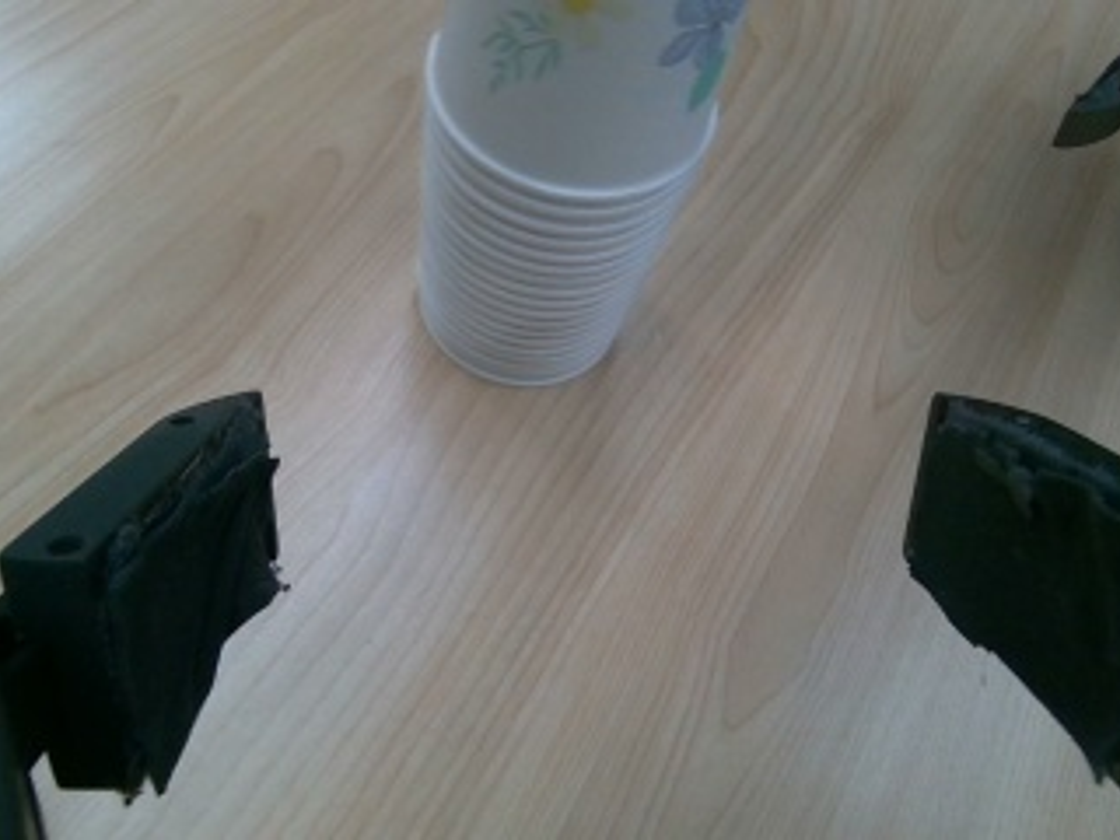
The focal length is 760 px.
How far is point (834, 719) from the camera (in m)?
0.225
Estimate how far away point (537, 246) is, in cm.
19.1
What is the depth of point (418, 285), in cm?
26.4
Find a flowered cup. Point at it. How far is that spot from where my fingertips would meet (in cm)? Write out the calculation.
Where the fingertips would meet: at (579, 470), depth ≈ 11.4 cm
Flowered cup: at (579, 78), depth ≈ 15.0 cm
Forward = object depth − fingertip depth = 15.0 − 11.4 = 3.6 cm
Right of the fingertips ≈ 0.3 cm
Down from the fingertips ≈ -7.5 cm
Distance = √(forward² + right² + down²) = √(3.6² + 0.3² + (-7.5)²) = 8.3 cm
